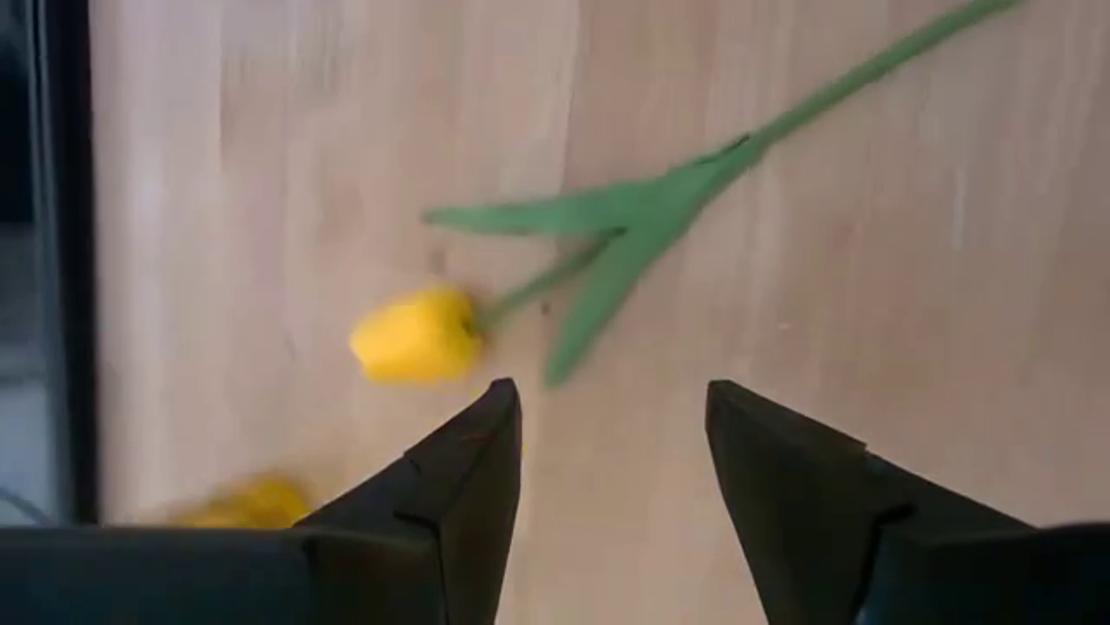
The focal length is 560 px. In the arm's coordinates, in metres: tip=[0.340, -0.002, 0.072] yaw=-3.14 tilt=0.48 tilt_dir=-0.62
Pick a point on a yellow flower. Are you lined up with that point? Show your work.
Yellow flower: pixel (417, 334)
Where the gripper would land: (690, 359)
Gap right in the image ~ -0.098 m
Gap up in the image ~ 0.006 m
Image right, in the arm's axes = (cos(yaw), sin(yaw)) = (cos(-3.14), sin(-3.14)) = (-1.000, -0.002)
Image up, in the arm's axes = (-sin(yaw), cos(yaw)) = (0.002, -1.000)
Move = gap right * image right + gap up * image up = -0.098 * (-1.000, -0.002) + 0.006 * (0.002, -1.000) = (0.098, -0.006) m
New position = tip + move = (0.340, -0.002) + (0.098, -0.006) = (0.438, -0.008) m
Length of the move = sqrt(0.098**2 + (-0.006)**2) = 0.098 m
Lined up (within 0.02 m)? 0.098 >= 0.02, so no
